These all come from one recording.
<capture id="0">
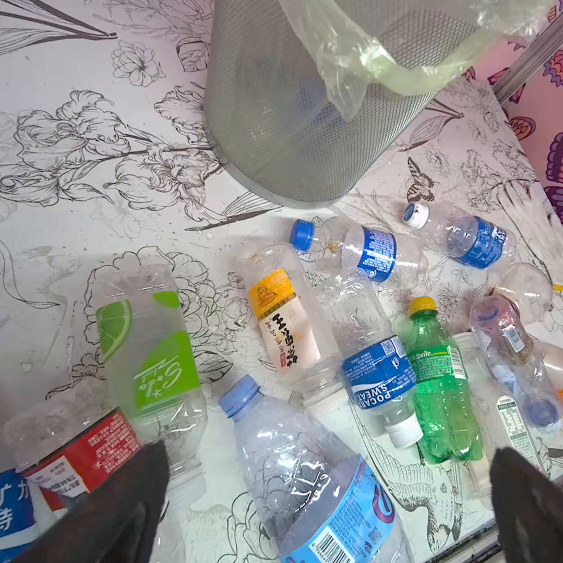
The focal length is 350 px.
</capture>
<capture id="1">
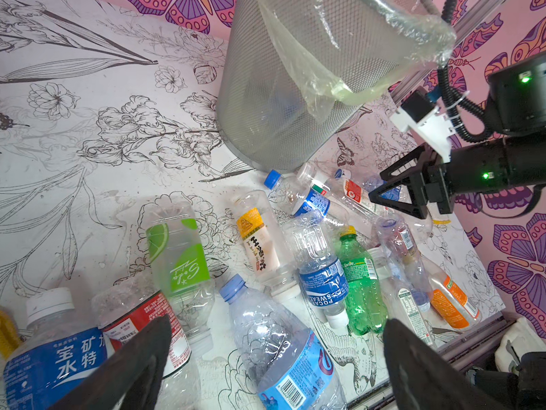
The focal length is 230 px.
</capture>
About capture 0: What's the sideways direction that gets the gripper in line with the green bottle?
right
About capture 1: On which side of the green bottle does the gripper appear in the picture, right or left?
left
